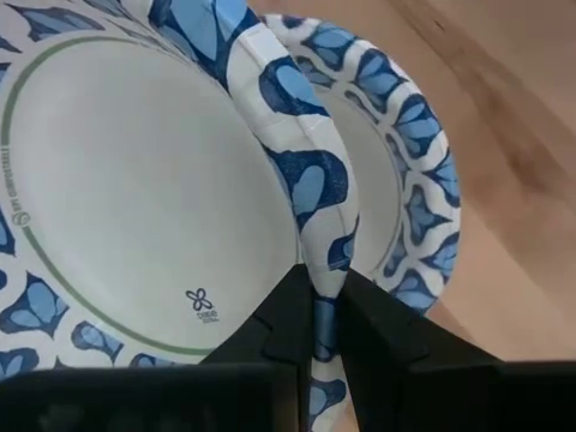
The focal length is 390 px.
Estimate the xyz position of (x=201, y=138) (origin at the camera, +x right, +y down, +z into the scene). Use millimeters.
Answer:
(-29, -26, 132)

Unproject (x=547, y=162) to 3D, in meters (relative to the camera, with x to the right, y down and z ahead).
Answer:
(0.125, -0.026, 0.185)

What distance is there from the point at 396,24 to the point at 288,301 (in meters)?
0.172

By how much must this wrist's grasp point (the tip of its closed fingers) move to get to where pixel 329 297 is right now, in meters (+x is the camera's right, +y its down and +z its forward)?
(-0.003, 0.000, -0.019)

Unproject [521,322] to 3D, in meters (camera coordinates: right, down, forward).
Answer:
(0.124, 0.056, 0.205)

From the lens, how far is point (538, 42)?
176 millimetres

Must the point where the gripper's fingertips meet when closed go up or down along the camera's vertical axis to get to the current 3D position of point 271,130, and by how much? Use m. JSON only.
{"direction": "up", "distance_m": 0.035}

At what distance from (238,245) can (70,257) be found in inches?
3.25

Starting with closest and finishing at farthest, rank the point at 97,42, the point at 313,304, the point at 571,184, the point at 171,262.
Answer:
the point at 313,304, the point at 97,42, the point at 171,262, the point at 571,184

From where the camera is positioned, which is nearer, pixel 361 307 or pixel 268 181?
pixel 361 307

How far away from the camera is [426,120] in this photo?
0.160 metres

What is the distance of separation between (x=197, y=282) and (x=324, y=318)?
7.9 cm

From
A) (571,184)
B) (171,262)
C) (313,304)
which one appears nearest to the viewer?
(313,304)

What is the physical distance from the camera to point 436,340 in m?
0.066

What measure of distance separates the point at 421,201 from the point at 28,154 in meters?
0.163

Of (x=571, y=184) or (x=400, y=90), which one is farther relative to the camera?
(x=571, y=184)

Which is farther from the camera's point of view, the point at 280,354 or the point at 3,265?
the point at 3,265

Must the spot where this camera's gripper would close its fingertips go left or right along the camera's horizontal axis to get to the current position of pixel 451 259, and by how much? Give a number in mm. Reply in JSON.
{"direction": "right", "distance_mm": 59}

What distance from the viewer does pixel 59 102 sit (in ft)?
0.467

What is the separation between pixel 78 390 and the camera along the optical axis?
0.034m

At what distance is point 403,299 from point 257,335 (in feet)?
0.401

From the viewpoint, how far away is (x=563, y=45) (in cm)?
17.3

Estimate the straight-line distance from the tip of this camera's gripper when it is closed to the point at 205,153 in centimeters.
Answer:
6.2

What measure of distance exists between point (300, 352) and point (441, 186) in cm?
12.5

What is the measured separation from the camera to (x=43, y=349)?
0.166m

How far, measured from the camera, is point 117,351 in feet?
0.564

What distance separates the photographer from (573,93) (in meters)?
0.176
